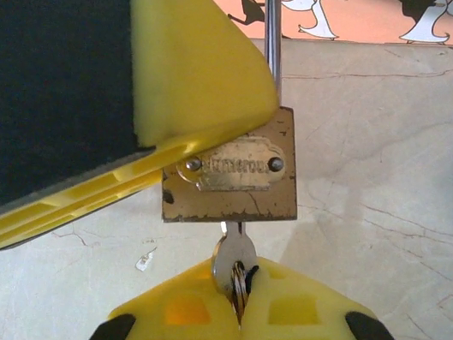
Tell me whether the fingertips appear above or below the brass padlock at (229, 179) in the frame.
below

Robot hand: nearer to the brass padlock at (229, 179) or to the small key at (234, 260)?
small key

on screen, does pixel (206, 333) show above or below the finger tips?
below

